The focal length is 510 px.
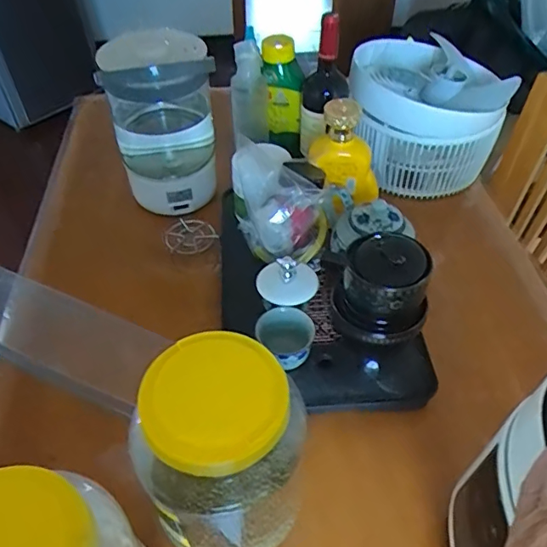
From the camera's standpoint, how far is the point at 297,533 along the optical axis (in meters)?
0.519

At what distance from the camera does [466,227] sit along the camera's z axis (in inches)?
37.14

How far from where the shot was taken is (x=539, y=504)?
0.918 ft

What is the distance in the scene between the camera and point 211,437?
0.385 metres

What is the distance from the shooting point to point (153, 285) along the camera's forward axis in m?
1.052

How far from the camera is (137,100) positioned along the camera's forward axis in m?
0.788

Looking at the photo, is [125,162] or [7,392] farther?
[125,162]

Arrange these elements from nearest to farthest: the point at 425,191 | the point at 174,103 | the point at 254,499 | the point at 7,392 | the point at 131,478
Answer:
1. the point at 254,499
2. the point at 131,478
3. the point at 7,392
4. the point at 174,103
5. the point at 425,191

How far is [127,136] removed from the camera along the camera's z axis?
83.6 cm

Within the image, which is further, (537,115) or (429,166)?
(537,115)

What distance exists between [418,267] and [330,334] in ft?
0.638

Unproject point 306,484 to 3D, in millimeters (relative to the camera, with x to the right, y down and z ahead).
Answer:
(34, 220, 533)

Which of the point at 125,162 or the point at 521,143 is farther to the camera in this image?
the point at 521,143

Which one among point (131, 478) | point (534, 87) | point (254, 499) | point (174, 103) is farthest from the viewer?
point (534, 87)

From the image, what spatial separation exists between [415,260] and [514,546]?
11.59 inches

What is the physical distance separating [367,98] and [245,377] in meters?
0.667

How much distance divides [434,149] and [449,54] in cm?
19.3

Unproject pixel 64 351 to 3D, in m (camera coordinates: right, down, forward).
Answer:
(-0.297, 0.110, 0.724)

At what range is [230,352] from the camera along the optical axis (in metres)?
0.427

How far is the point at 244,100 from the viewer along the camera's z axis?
2.901ft

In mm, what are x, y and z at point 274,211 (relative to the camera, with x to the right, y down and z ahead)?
(2, -82, 674)

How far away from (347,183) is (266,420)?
44.0 centimetres

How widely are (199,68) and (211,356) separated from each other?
503 mm
